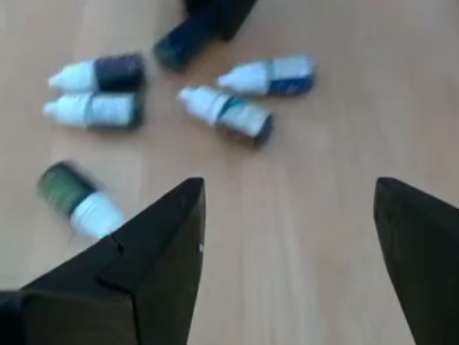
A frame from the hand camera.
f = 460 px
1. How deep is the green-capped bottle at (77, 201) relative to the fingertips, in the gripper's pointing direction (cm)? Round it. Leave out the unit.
7
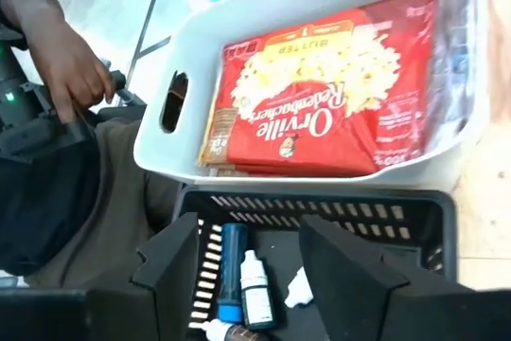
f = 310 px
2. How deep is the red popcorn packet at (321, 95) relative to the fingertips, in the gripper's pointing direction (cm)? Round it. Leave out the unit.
9
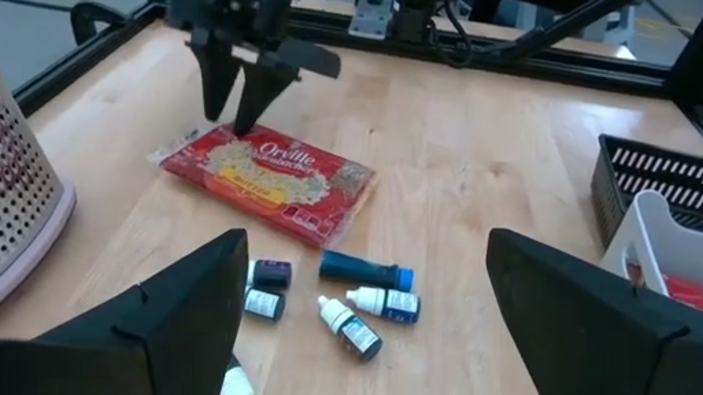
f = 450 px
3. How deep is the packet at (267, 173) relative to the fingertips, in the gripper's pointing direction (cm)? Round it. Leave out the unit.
25
